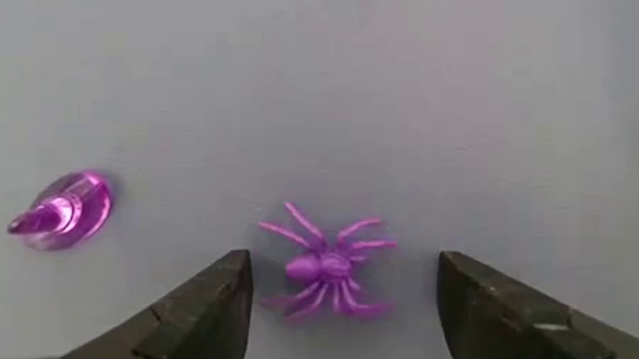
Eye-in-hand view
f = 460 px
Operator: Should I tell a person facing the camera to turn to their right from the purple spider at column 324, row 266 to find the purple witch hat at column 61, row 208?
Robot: Yes
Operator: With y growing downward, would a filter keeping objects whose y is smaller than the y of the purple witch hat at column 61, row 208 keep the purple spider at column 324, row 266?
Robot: No
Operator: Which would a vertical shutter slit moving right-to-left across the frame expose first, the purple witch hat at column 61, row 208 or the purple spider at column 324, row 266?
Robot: The purple spider
